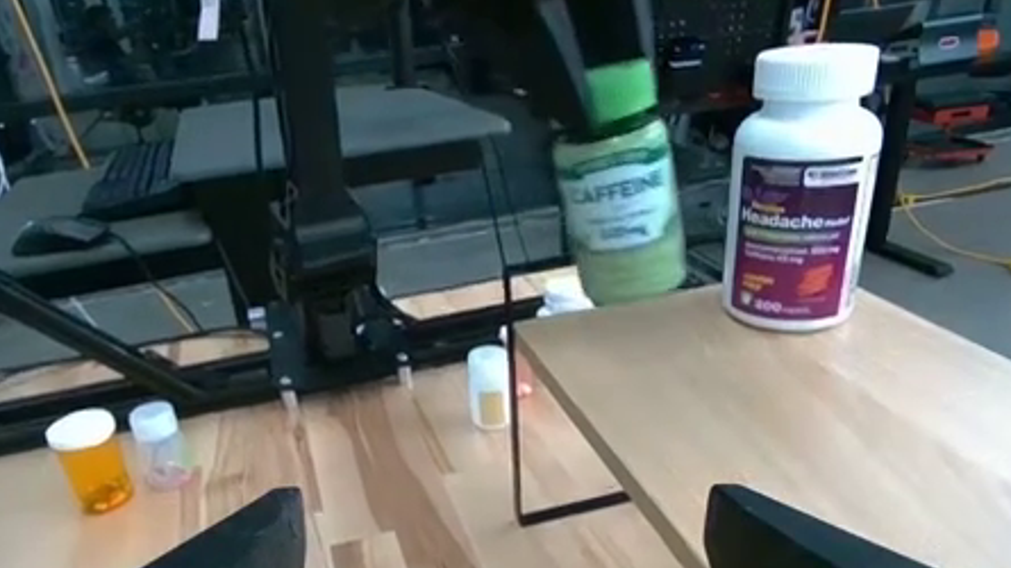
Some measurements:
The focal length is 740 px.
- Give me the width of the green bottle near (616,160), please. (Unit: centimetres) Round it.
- Just about 5 centimetres.
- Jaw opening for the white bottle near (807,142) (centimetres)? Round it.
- I'd estimate 6 centimetres.
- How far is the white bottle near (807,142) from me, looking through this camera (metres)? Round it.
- It's roughly 0.34 metres from the lens.
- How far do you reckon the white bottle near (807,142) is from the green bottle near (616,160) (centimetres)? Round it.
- I'd say 9 centimetres.
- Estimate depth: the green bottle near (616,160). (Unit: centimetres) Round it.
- Looks like 34 centimetres.
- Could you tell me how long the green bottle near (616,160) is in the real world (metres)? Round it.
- My estimate is 0.11 metres.
